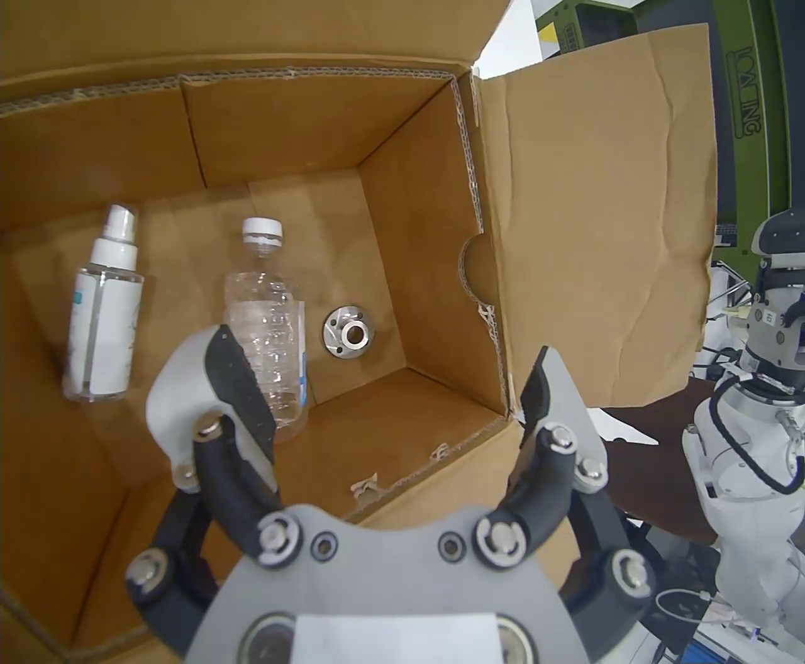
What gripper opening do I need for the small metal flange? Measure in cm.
Around 5.1 centimeters across.

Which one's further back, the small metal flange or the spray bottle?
Farther: the small metal flange

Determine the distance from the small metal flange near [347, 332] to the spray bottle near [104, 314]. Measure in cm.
roughly 19.5 centimeters

